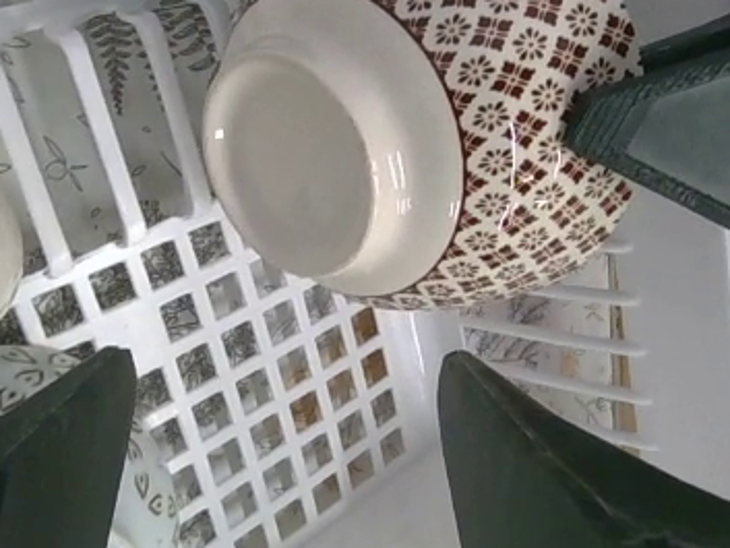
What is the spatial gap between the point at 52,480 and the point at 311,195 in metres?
0.101

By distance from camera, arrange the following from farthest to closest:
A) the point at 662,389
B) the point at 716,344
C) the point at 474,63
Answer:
the point at 662,389 > the point at 716,344 > the point at 474,63

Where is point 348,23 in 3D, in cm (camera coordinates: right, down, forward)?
(-0.4, -5.4, 17.3)

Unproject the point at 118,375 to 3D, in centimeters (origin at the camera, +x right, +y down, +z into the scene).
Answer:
(-4.3, 1.8, 13.7)

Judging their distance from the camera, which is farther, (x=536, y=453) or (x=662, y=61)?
(x=662, y=61)

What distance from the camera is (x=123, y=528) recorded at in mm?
217

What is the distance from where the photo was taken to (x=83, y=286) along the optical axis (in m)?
0.253

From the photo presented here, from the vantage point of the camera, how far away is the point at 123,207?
0.694 ft

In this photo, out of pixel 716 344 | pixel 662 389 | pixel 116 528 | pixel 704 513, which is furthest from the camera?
pixel 662 389

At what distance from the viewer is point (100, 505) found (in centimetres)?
12.4

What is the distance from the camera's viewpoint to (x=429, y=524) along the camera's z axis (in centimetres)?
33.3

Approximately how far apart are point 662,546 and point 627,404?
0.260 meters

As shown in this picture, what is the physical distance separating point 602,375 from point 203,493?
0.157 meters

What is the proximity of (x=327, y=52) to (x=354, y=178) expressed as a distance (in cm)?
2.8

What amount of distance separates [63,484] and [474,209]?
105 millimetres

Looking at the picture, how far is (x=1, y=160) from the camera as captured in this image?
19.5 centimetres

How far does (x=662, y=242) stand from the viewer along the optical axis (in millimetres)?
275

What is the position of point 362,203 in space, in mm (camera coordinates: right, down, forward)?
(-1, -15, 173)

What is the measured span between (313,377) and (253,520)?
6.0 centimetres

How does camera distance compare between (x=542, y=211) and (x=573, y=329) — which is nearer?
(x=542, y=211)

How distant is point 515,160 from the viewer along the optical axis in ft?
0.569

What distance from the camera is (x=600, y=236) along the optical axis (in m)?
0.197

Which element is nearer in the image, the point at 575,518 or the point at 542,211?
the point at 575,518
